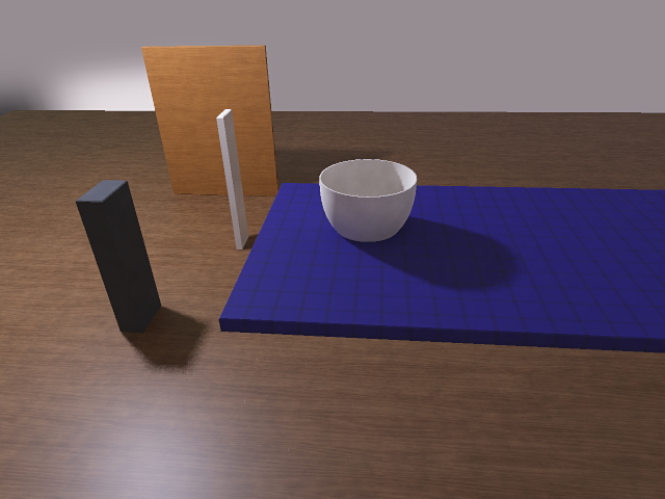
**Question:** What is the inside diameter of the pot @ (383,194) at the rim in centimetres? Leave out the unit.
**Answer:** 19.9

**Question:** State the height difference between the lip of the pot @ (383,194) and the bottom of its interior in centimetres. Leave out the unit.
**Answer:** 11.0

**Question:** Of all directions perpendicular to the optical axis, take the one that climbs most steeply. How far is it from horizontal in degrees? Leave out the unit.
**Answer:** 58

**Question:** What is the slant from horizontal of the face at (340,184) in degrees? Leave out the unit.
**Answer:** 81

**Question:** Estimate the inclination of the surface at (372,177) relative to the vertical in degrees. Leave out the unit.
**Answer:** 6

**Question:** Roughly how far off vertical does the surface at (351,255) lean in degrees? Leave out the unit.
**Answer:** 90

